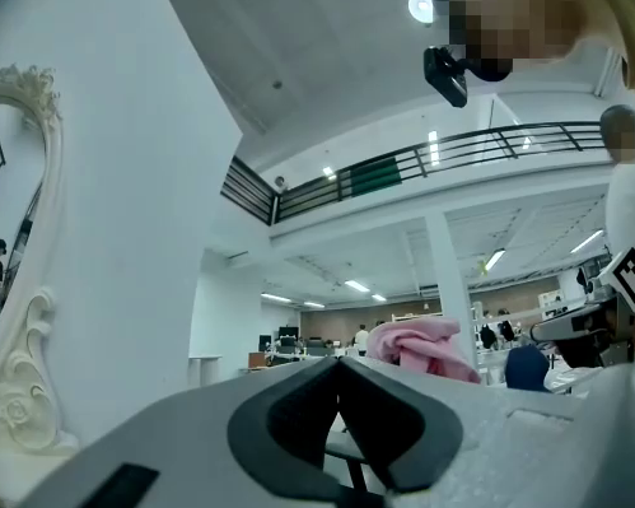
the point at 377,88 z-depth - 3.31 m
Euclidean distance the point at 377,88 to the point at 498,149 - 2.82 m
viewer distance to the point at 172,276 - 0.60 m
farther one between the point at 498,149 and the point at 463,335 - the point at 498,149
